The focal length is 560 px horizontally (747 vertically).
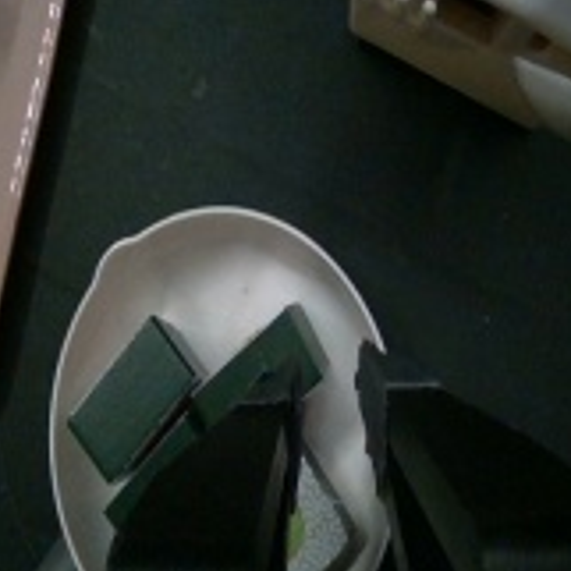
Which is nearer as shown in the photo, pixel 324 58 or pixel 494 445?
pixel 494 445

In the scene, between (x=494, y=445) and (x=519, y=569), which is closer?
(x=519, y=569)

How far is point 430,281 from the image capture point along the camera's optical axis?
0.751 feet

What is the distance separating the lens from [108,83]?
242 millimetres

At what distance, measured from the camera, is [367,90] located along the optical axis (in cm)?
23.3

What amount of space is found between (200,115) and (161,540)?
184 millimetres

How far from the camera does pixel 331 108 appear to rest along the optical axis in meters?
0.234

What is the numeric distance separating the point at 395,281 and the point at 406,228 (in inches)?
0.67

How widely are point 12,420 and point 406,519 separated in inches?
7.64

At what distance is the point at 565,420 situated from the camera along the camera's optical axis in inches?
8.80

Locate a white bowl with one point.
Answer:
(225, 281)

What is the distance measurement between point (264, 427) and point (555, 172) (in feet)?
0.582

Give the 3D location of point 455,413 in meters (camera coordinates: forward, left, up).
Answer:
(0.102, -0.032, -0.018)

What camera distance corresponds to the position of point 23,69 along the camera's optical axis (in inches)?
9.14

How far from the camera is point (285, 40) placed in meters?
0.236

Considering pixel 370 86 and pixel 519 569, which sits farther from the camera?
pixel 370 86

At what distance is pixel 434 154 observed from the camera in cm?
23.0

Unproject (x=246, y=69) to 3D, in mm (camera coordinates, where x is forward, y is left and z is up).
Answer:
(237, 16, 68)
